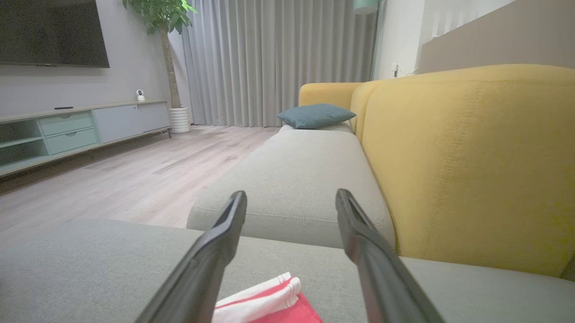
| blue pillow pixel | column 314, row 115 |
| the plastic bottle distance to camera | Plastic bottle not found. |
